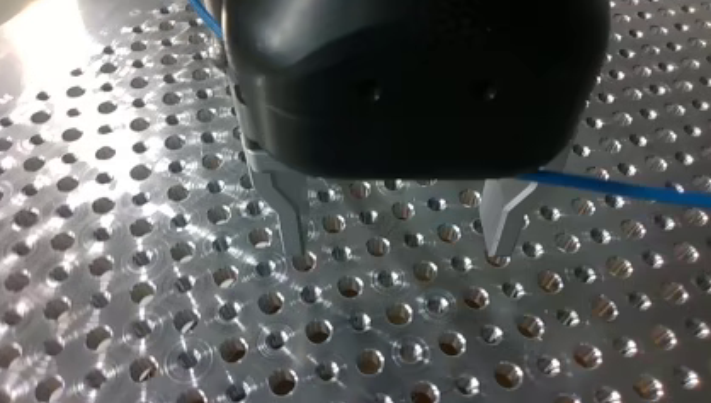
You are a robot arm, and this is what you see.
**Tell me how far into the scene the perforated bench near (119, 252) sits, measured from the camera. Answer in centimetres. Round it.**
19 cm

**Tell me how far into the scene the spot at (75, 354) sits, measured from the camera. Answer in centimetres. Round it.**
17 cm

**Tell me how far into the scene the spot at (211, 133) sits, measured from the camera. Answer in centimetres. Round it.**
23 cm

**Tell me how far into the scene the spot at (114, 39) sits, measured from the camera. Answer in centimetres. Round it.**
27 cm

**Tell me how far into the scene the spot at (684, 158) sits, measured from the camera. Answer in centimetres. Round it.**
23 cm

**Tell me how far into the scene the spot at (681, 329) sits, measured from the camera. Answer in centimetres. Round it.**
18 cm

